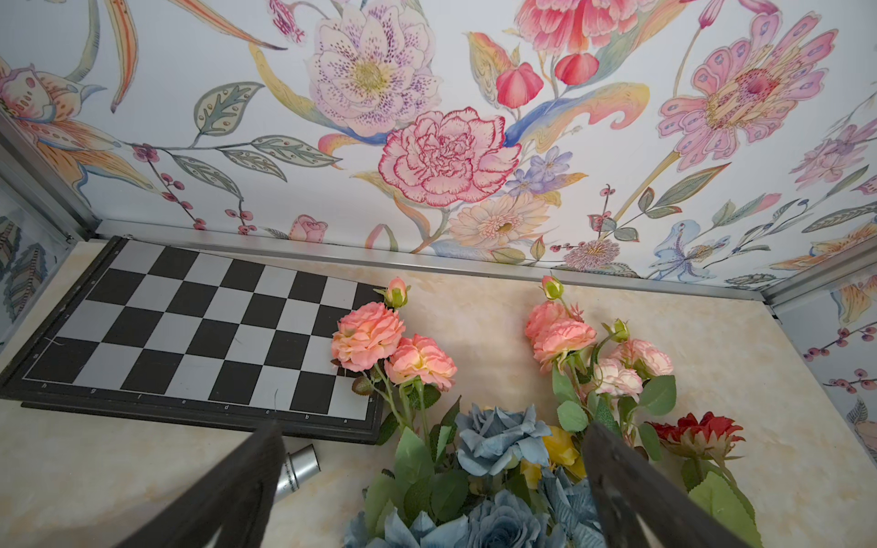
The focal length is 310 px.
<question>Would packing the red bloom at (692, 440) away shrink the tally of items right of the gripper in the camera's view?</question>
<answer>Yes</answer>
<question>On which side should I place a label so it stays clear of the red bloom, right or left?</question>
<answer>Left</answer>
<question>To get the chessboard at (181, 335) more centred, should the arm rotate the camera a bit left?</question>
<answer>Yes</answer>
